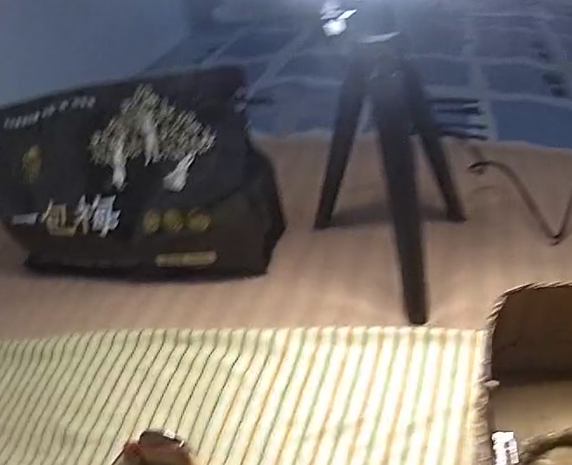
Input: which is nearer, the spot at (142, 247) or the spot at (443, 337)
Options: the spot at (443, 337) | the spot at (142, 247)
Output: the spot at (443, 337)
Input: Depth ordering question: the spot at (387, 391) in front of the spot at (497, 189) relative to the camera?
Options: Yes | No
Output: Yes
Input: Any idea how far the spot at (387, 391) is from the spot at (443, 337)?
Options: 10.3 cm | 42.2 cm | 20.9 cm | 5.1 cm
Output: 5.1 cm
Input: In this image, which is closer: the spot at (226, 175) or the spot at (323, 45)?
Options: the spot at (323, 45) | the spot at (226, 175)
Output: the spot at (226, 175)
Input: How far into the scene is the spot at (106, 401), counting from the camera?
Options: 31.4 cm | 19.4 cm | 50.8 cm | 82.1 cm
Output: 31.4 cm
